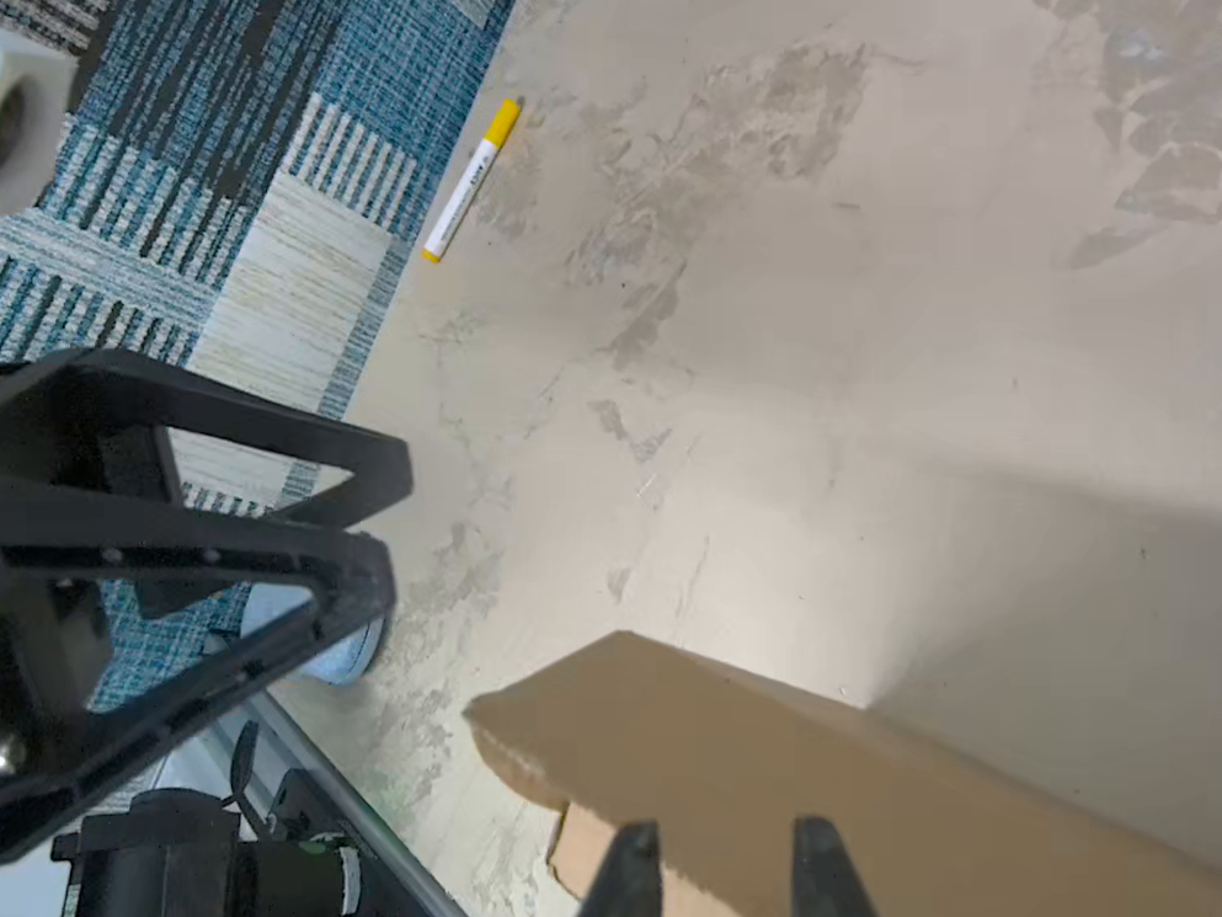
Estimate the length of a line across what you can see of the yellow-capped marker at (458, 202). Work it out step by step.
True size ≈ 14.1 cm
Opposite edges: (427, 259), (514, 100)
Size in pixels = sqrt((514 - 427)^2 + (259 - 100)^2) = 181 px
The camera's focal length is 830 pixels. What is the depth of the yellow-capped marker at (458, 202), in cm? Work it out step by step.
Distance from the camera = focal length * true size / size in pixels = 830 * 14.1 / 181 = 64.7 cm
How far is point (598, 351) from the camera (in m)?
0.523
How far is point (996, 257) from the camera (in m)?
0.373
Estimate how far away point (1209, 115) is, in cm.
33.5
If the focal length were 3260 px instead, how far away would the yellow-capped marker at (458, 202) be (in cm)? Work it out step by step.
Distance from the camera = focal length * true size / size in pixels = 3260 * 14.1 / 181 = 254.0 cm
